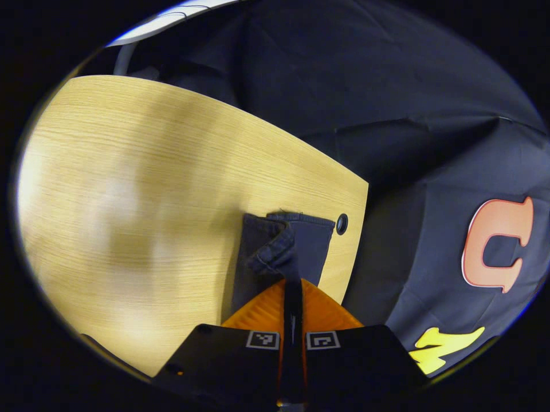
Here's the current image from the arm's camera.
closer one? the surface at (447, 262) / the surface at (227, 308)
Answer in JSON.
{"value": "surface at (227, 308)"}
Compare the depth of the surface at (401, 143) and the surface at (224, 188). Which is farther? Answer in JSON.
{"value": "surface at (401, 143)"}
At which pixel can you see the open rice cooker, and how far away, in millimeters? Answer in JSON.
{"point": null, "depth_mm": null}
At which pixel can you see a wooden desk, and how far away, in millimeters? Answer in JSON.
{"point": [149, 189], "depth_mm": 168}
